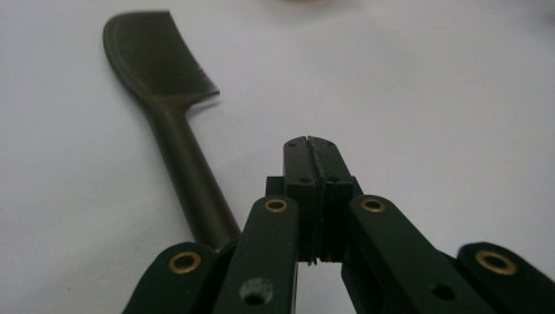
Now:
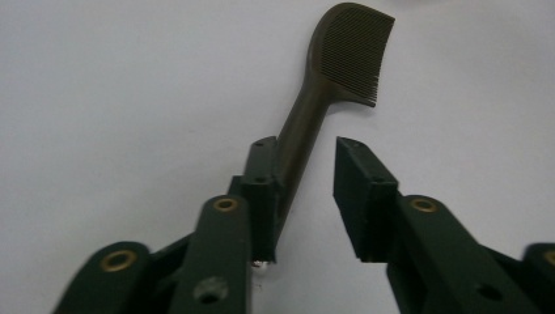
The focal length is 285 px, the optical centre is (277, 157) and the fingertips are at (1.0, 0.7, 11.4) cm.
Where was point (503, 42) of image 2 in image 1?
[378, 55]
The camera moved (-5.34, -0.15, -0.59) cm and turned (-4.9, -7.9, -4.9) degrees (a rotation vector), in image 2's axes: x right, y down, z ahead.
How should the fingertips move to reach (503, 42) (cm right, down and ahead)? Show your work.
In image 1: (378, 55)
Lens distortion: small
With the camera's turn undone = (378, 55) rotated by (4.9, 7.9, 4.9) degrees = (440, 31)
Parallax in x = 440 − 503 = -63 px
Pixels from centre = 440 − 277 = 163 px
Depth = (focal length × move right − pixels from centre × move ahead) / parallax = (285 × (-5.34) − 163 × (-0.59)) / (-63) = (-1521.9 − (-96.17)) / (-63) = -1425.73 / (-63) = 22.6 cm
Right of the camera ≈ 18.1 cm
Down from the camera ≈ -9.2 cm
From the fingertips = (right, down, depth) − fingertips = (18.1, -9.2, 22.6) − (1.0, 0.7, 11.4) = (17.1, -9.9, 11.2) cm
If I closed now, would that point be between the fingertips? no
